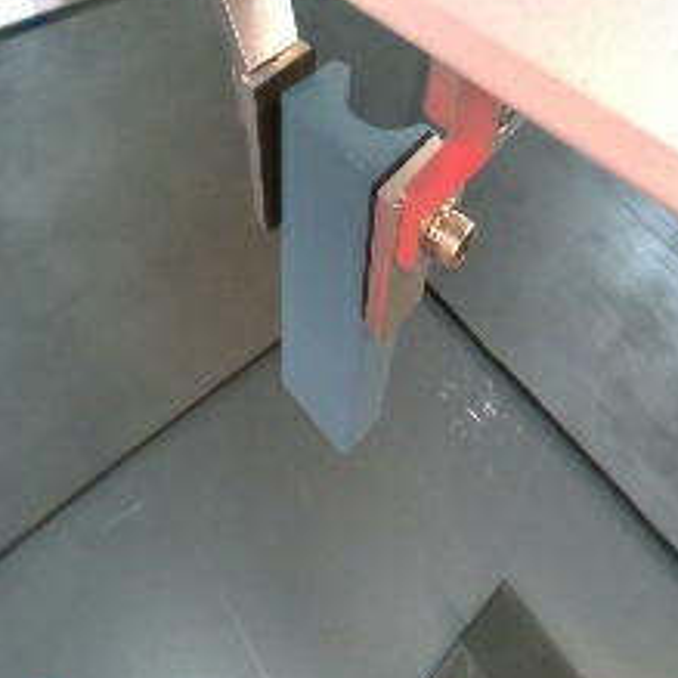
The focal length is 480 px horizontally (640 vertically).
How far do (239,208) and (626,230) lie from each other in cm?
28.5

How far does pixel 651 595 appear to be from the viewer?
33.1cm

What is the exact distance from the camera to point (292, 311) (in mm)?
170

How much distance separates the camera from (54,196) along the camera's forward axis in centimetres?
29.4

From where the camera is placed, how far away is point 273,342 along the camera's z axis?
385 mm

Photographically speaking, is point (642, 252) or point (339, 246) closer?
point (339, 246)

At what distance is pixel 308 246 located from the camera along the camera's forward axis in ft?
0.485

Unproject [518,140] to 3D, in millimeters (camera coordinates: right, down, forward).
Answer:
(146, -121, 403)

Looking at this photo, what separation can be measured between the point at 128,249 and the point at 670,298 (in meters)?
0.376

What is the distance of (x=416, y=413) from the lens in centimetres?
37.8

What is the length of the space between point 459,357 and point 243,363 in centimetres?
17.8

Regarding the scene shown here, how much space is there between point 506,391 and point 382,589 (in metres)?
0.162

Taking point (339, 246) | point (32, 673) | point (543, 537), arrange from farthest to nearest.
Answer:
point (543, 537)
point (32, 673)
point (339, 246)

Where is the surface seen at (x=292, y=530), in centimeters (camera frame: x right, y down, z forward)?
(-3.2, 9.7, 32.4)

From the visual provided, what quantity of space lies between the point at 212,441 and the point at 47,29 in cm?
22.7

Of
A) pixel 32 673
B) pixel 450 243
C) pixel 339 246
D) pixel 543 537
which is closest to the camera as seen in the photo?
pixel 450 243

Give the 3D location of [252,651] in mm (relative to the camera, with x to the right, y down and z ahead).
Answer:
(-52, 142, 287)

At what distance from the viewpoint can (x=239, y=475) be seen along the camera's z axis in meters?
0.339

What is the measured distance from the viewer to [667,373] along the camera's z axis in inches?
13.65

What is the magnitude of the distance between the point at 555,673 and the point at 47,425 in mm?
324

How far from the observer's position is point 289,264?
0.520 ft

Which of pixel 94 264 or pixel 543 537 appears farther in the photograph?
pixel 543 537

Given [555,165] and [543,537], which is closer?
[543,537]
